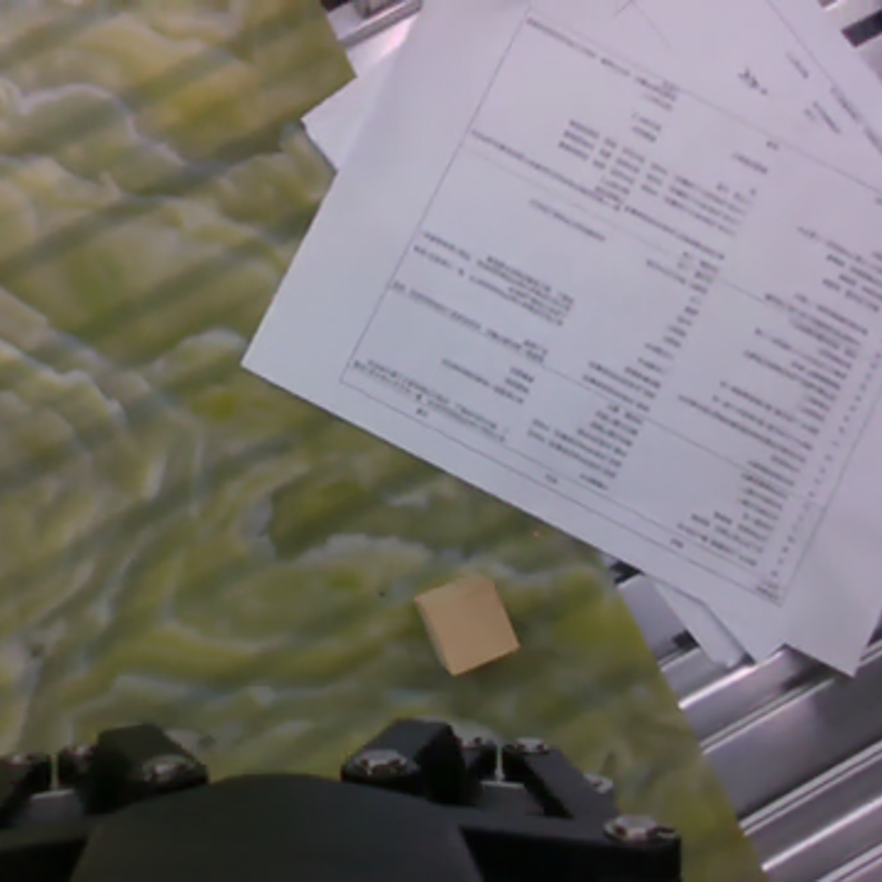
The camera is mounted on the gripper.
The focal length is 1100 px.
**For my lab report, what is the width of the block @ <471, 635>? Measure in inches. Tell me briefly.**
Width-wise, the block @ <471, 635> comes in at 1.3 inches.

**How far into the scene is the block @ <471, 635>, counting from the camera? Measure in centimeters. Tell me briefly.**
The block @ <471, 635> has a depth from the camera of 46.8 centimeters.

